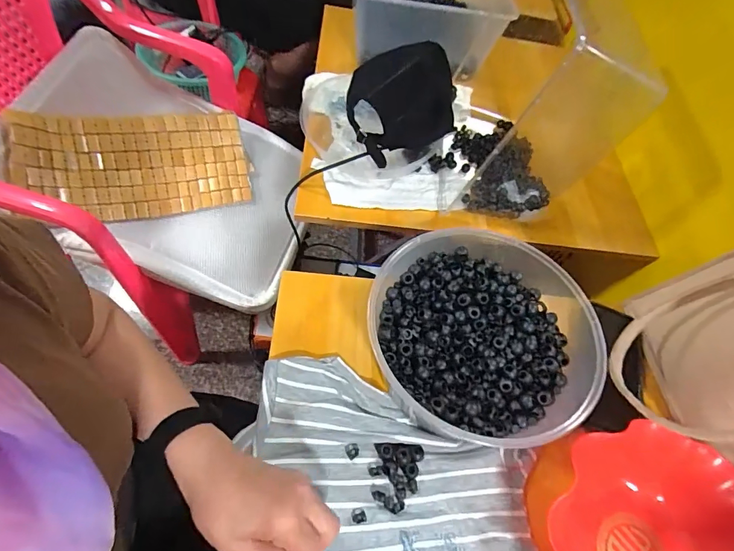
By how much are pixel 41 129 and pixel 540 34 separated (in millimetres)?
1052

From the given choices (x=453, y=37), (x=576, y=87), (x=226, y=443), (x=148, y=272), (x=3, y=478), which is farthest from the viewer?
(x=576, y=87)

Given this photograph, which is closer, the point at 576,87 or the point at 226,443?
the point at 226,443

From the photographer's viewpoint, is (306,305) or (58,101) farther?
(58,101)

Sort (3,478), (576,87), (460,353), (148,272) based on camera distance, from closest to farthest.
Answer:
1. (3,478)
2. (460,353)
3. (148,272)
4. (576,87)

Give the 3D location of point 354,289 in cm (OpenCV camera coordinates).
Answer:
(-1.6, 1.7, 50.5)

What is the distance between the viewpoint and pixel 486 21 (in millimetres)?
721

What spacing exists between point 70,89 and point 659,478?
42.18 inches

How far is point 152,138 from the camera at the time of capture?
30.03 inches

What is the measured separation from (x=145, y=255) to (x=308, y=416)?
1.470ft

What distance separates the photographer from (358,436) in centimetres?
41.3

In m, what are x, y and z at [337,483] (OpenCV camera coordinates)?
(-0.028, 0.199, 0.394)

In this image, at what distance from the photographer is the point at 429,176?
684 millimetres

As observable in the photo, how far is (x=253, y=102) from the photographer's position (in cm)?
110.9

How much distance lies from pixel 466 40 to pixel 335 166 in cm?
37.2

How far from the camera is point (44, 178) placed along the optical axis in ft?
2.194

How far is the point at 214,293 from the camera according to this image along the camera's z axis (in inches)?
27.37

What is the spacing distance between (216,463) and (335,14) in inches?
38.71

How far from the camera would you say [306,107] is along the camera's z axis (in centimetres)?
71.3

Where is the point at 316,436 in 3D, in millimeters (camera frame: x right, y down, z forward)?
(-50, 159, 409)

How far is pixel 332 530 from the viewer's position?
0.338 metres

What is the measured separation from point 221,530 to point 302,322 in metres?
0.223

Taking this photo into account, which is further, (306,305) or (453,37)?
(453,37)
